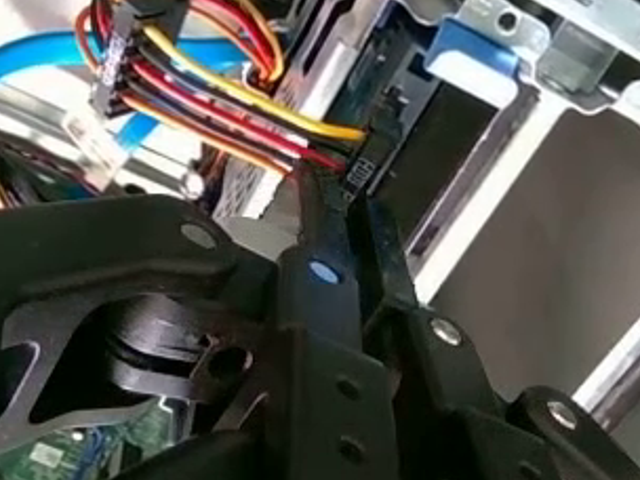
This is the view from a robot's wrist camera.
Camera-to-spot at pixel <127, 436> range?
~34.4 cm
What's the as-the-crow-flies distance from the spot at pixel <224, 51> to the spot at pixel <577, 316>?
~11.5 cm
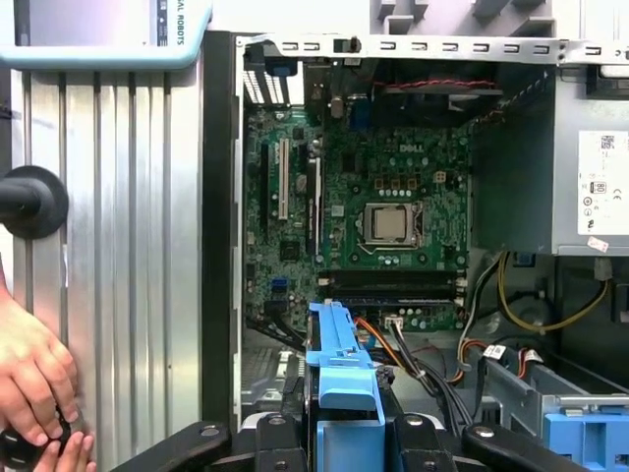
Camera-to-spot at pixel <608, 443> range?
~28.1 cm
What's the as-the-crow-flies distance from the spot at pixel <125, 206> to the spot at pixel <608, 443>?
~49.6 cm
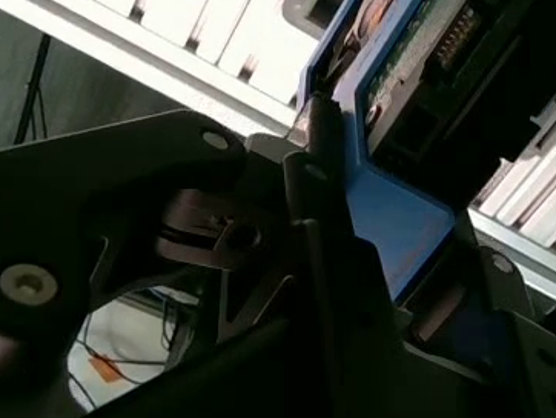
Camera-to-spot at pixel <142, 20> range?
~40.9 cm
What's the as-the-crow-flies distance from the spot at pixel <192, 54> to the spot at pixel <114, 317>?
~111.9 cm
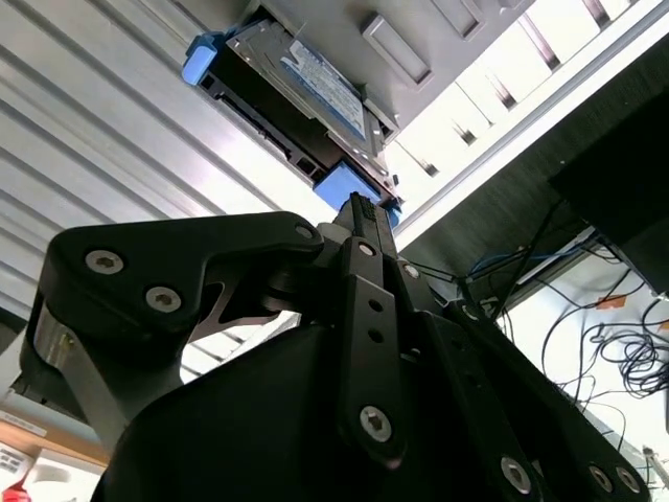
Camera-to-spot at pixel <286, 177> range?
~36.0 cm
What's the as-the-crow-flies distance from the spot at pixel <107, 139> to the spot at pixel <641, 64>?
~128.0 cm
